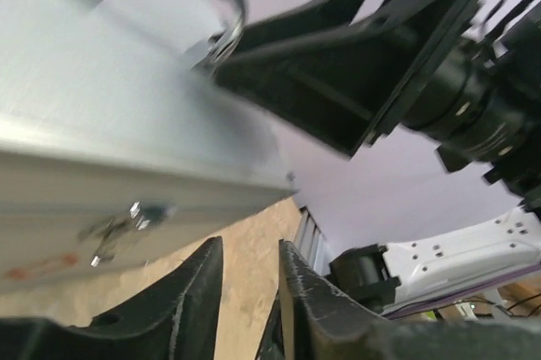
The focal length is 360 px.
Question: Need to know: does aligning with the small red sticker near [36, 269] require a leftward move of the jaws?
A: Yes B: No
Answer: A

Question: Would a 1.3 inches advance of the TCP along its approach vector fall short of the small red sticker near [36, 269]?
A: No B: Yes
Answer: A

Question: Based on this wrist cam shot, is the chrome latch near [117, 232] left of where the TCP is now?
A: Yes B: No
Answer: A

